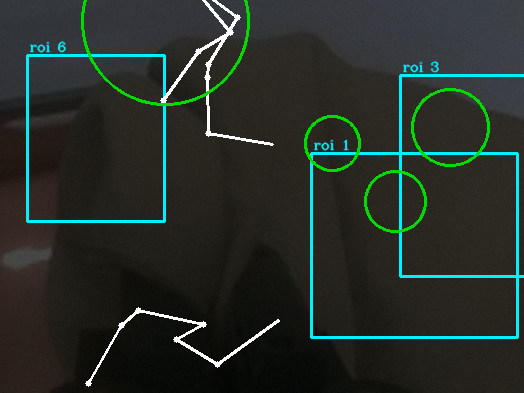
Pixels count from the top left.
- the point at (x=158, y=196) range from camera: 10.5 cm
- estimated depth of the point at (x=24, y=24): 37.0 cm
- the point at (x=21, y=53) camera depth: 36.7 cm
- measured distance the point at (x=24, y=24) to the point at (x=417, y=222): 27.4 cm
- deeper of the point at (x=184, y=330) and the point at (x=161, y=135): the point at (x=161, y=135)
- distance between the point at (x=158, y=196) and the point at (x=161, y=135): 1.3 cm
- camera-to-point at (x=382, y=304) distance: 16.2 cm
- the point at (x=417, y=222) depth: 17.3 cm
